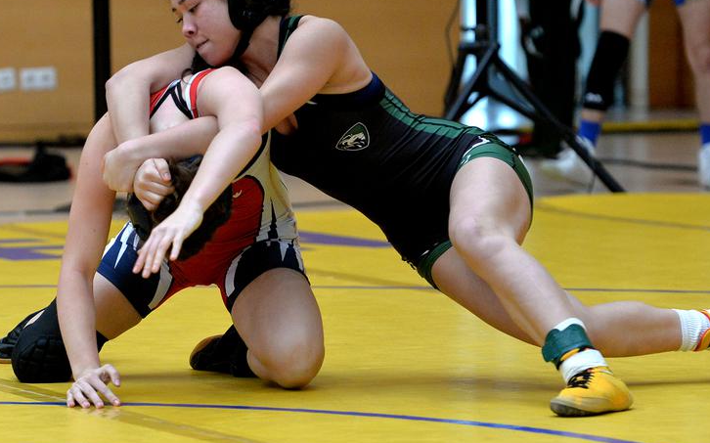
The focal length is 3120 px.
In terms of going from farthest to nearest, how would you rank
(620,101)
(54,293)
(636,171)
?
(620,101)
(636,171)
(54,293)

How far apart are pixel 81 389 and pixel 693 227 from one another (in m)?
5.44

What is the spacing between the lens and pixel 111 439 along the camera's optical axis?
4.81m

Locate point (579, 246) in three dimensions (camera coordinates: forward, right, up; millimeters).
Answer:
(9610, 691, -78)

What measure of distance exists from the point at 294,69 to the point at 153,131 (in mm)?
275

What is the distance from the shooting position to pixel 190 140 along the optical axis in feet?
17.2

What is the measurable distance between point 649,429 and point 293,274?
1.27 m

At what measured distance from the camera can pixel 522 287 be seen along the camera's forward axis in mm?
5224

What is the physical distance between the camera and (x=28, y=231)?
1059 cm

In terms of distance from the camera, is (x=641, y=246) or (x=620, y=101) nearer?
(x=641, y=246)

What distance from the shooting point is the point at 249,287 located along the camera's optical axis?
5.93 meters

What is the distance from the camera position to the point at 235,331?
605cm

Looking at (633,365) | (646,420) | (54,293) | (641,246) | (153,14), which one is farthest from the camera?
(153,14)

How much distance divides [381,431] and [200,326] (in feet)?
7.42

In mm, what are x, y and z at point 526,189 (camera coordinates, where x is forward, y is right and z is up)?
(5883, 323, 61)

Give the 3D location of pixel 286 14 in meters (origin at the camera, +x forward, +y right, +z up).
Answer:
(5.90, -0.13, 0.39)

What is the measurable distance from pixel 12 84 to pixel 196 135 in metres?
13.1

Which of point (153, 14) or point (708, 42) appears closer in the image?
point (708, 42)

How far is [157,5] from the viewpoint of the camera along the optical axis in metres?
18.7

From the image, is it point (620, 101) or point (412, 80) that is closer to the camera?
point (412, 80)

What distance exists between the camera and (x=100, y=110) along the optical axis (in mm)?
11372

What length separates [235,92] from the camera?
531 centimetres

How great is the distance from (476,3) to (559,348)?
7.76 m
